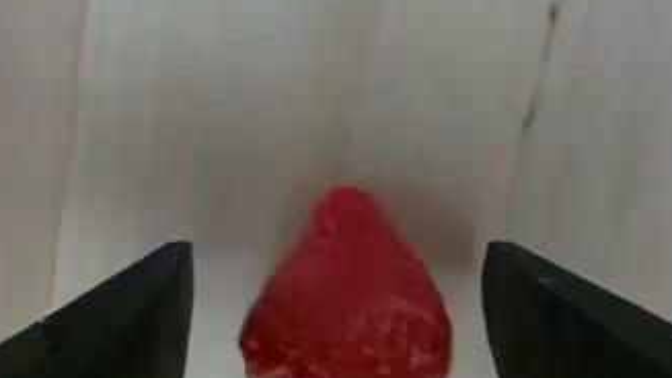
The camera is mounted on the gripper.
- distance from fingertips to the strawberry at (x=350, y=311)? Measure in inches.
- about 0.6 inches
